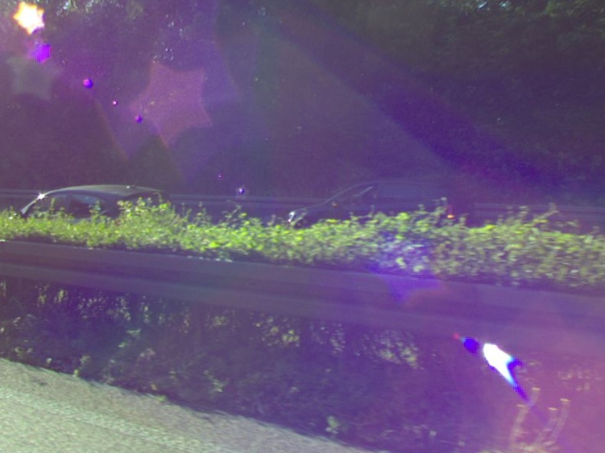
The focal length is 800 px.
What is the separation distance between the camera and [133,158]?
1104 inches

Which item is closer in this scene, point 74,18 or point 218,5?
point 218,5

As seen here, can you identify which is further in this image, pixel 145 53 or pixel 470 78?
pixel 145 53

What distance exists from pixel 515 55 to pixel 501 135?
2075 mm

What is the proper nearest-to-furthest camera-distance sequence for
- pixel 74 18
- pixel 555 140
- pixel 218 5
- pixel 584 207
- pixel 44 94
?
1. pixel 584 207
2. pixel 555 140
3. pixel 218 5
4. pixel 74 18
5. pixel 44 94

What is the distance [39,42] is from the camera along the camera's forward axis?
1197 inches

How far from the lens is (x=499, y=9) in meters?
22.9

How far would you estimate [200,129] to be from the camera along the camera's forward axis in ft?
87.5

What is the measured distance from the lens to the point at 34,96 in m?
30.2

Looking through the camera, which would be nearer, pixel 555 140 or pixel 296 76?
pixel 555 140

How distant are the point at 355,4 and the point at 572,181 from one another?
8.57 m

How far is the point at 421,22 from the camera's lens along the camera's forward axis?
75.2ft

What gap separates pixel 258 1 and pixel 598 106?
9.70m

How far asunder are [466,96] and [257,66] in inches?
237

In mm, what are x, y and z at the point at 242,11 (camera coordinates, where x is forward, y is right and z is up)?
(24714, -1877, 6547)

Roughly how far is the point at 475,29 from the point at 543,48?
5.71 feet

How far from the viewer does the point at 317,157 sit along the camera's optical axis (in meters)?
24.2

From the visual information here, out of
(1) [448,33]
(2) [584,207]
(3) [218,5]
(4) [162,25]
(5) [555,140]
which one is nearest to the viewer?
(2) [584,207]

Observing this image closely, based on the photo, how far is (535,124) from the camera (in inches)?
856

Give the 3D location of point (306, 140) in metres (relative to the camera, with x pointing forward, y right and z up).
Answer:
(25.03, 0.08, 2.60)

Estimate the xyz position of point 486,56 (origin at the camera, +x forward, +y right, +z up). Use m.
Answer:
(21.53, 4.73, 4.32)

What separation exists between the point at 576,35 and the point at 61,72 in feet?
59.2

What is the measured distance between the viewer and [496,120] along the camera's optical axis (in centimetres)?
2244
